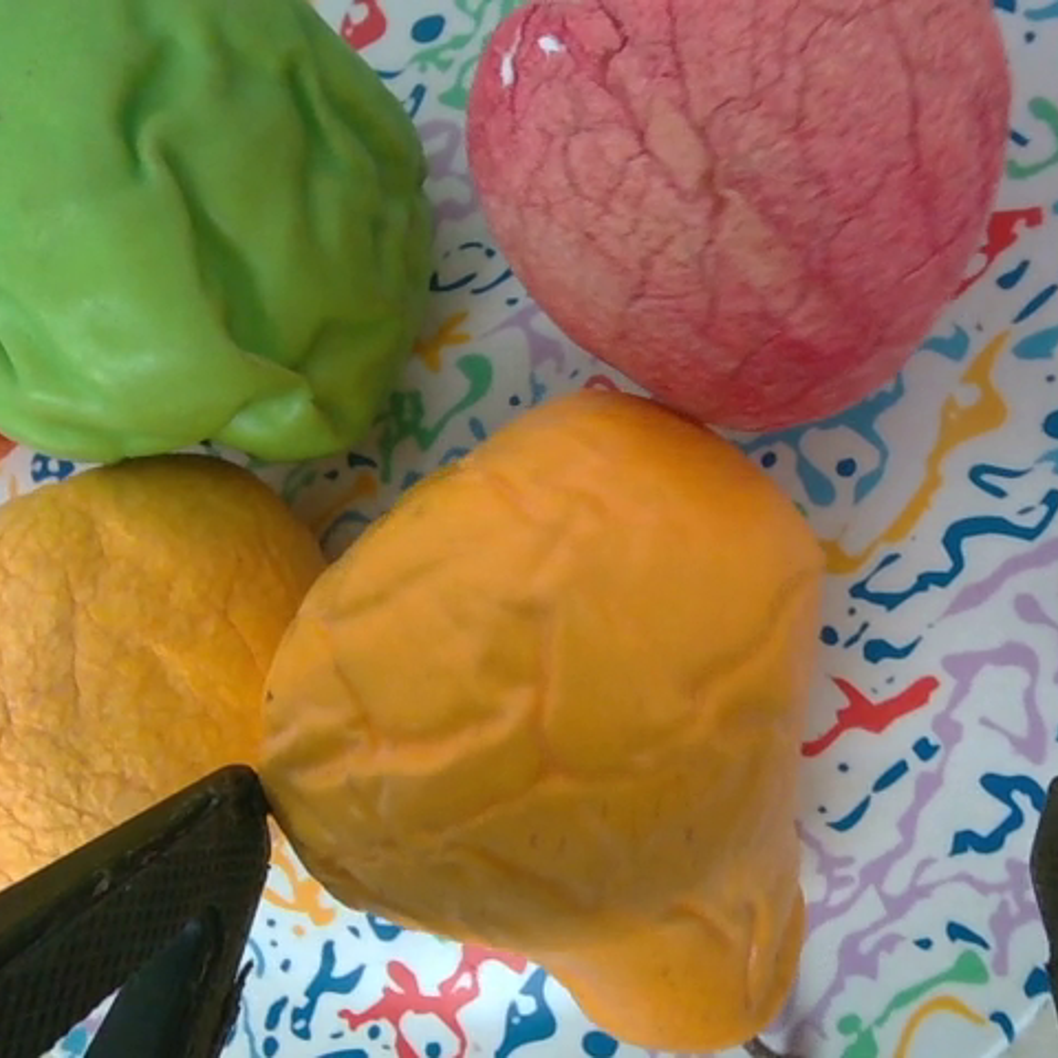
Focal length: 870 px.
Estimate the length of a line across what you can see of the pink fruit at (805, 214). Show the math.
Real size ≈ 5.3 cm
Opposite edges: (486, 214), (988, 214)
Size in the image = 988 - 486 = 502 px
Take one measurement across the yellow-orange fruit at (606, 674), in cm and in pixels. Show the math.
Real size ≈ 6.0 cm
Opposite edges: (471, 946), (722, 441)
Size in the image = sqrt((722 - 471)^2 + (946 - 441)^2) = 564 px
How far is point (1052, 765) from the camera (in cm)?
12.1
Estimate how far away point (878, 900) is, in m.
0.129
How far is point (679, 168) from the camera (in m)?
0.081
